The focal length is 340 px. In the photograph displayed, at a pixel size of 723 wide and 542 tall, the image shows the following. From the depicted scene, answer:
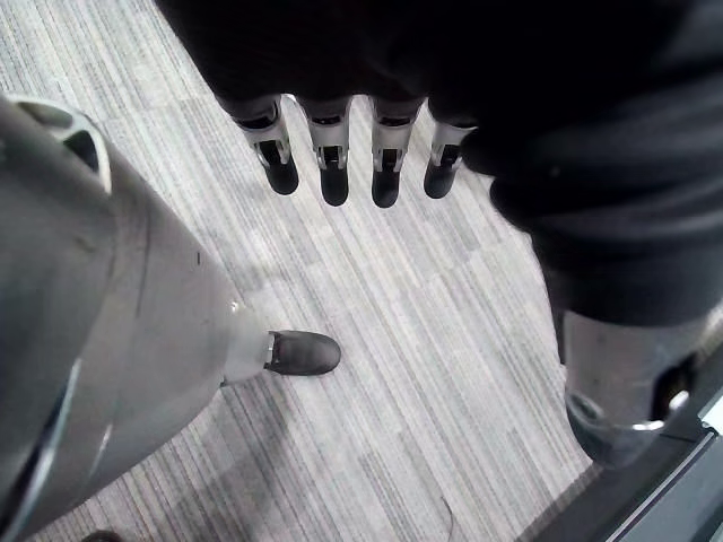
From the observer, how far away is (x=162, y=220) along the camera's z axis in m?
0.115

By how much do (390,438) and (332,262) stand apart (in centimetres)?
29.9

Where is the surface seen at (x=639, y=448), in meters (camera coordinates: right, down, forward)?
(0.069, 0.043, 0.089)

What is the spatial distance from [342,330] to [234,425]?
20.7cm

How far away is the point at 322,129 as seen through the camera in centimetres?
13.3

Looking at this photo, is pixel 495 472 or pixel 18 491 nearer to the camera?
pixel 18 491

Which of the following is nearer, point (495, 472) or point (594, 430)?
point (594, 430)

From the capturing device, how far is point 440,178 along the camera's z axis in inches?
6.52

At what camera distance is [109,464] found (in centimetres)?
9.7

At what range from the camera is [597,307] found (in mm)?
69

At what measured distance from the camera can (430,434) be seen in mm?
563

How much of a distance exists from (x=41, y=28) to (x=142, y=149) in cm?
25.4

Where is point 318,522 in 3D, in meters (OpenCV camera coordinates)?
(-0.077, 0.344, 0.491)

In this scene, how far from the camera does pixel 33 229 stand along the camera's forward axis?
0.221ft

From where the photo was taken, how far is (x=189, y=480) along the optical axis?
46.1cm

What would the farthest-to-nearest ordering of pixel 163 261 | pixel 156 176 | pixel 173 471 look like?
pixel 156 176 → pixel 173 471 → pixel 163 261

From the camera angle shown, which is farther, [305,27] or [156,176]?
[156,176]

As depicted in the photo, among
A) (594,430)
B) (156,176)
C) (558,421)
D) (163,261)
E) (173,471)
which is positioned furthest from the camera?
(558,421)

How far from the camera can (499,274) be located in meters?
0.664

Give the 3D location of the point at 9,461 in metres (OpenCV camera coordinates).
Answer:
(-0.070, 0.035, 0.065)

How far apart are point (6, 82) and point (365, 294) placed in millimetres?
629

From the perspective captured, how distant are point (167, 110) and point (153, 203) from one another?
0.572 metres

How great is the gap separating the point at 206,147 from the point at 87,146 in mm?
537
